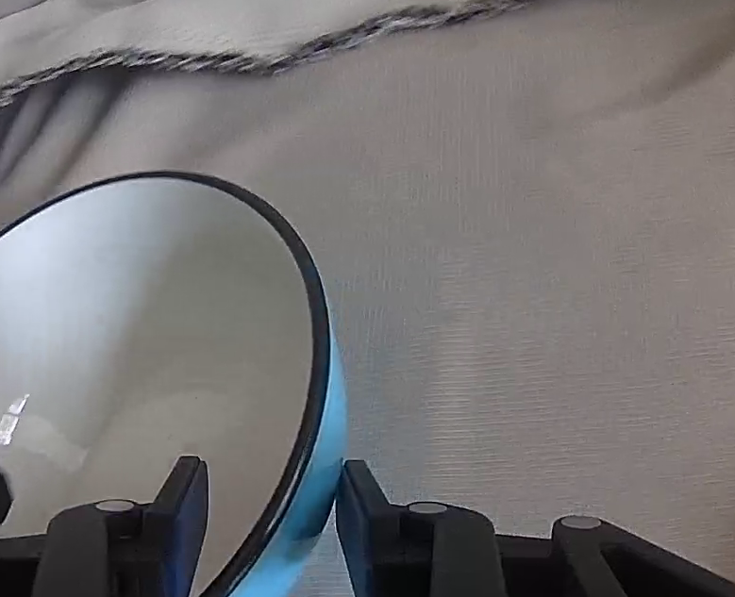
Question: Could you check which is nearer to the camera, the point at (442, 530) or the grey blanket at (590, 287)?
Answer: the point at (442, 530)

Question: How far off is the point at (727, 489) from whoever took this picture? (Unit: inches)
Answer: 6.2 in

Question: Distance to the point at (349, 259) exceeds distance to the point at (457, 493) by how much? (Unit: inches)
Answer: 1.7 in

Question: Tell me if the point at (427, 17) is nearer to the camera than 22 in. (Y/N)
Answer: Y

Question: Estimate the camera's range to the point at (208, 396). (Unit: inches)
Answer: 6.1 in

